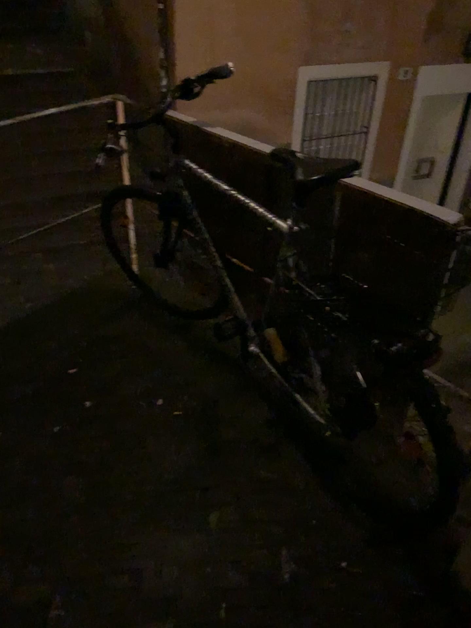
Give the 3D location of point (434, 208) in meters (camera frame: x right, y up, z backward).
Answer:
(0.52, 0.26, -1.35)

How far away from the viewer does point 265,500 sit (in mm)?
1649

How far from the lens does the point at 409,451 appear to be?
145 cm

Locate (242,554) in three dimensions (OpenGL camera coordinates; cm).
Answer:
(2, -71, -150)

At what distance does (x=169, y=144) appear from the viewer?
70.2 inches

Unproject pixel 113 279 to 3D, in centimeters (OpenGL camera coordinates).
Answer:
(-64, 14, -273)

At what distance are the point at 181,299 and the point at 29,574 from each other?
131cm

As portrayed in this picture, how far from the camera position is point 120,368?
2.16 m

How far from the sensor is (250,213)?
6.48ft

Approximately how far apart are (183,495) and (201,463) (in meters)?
0.14

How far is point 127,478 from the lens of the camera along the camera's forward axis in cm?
171

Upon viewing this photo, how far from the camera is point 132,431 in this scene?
187cm

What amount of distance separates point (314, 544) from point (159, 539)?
0.45m

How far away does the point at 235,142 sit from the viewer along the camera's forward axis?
186cm

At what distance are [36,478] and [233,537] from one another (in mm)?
667

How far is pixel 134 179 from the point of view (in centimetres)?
205
